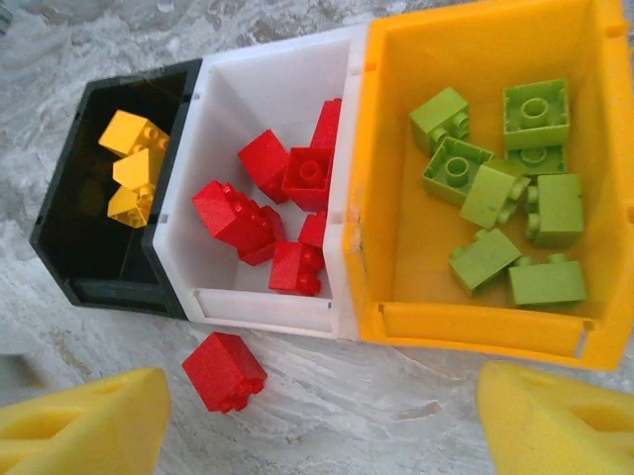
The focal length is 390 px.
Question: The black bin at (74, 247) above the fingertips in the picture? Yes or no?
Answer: Yes.

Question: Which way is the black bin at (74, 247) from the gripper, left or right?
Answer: Left.

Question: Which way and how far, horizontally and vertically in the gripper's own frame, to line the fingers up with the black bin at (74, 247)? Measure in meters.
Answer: Left 0.189 meters, down 0.062 meters.

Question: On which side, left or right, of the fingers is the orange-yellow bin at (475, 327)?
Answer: Right.

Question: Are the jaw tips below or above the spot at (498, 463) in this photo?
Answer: Above.

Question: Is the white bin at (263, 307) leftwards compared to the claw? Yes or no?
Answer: Yes.

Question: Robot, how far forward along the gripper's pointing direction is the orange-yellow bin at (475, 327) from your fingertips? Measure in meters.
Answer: Approx. 0.080 meters.

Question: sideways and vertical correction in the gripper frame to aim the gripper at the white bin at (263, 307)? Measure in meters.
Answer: Left 0.034 meters, down 0.065 meters.

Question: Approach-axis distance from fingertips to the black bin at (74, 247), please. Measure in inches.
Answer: Approx. 7.7 inches.

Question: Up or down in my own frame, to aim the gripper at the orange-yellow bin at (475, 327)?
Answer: Down.

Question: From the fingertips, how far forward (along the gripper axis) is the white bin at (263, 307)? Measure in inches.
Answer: Approx. 4.8 inches.

